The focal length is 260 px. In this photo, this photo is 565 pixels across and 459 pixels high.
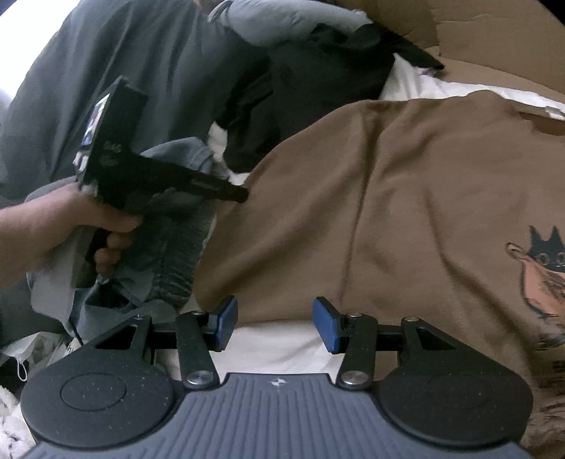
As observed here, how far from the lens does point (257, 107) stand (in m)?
0.315

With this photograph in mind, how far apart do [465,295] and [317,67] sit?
0.930ft

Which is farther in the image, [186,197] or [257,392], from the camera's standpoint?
[186,197]

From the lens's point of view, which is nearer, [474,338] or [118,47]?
[474,338]

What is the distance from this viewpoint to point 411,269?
15.7 cm

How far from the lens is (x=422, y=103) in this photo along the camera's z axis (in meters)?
0.227

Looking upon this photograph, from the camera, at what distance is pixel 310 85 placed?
0.270 meters

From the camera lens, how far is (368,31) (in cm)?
23.3

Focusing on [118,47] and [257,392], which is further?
[118,47]

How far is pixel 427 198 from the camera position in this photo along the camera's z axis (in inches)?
7.18

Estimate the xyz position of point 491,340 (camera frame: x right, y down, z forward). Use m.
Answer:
(0.128, 0.061, 0.109)

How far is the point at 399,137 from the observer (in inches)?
8.66

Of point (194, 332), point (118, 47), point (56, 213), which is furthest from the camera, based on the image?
point (118, 47)

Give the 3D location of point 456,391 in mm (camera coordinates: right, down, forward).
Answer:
(41, 35, 43)

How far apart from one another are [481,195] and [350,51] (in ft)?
0.709

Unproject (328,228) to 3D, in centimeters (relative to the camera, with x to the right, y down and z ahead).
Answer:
(3.9, -0.8, 20.4)

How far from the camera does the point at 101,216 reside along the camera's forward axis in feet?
0.549

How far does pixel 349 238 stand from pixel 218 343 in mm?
134

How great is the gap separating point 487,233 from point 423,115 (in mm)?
146

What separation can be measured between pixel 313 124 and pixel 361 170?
0.077 metres

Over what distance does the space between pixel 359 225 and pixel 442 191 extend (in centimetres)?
7.7

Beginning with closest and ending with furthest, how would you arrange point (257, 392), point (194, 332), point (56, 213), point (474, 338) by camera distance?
point (257, 392) < point (194, 332) < point (474, 338) < point (56, 213)

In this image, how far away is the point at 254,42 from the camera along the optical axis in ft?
1.031
